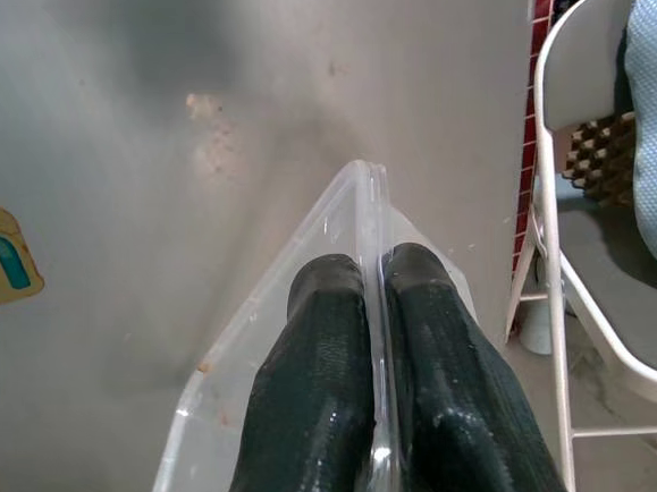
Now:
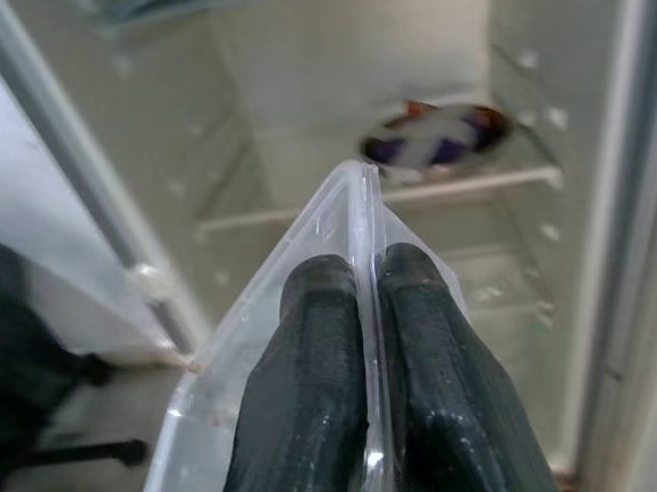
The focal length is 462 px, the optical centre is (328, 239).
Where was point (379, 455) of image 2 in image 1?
moved
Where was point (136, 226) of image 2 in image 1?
out of view
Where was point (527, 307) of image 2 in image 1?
hidden
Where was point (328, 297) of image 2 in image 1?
on the gripper
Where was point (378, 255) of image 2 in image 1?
moved
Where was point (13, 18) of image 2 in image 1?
out of view
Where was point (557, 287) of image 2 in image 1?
hidden
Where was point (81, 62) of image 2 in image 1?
out of view
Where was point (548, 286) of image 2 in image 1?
hidden
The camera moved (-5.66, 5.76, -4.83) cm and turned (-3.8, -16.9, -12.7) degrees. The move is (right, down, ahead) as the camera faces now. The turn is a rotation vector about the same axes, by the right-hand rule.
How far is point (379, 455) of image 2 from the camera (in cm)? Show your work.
Same point in image 1: it moved, so can't triangulate
Estimated depth ≈ 6.6 cm
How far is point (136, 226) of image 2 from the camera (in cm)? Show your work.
Same point in image 1: out of view, so can't triangulate
Estimated depth ≈ 41.9 cm
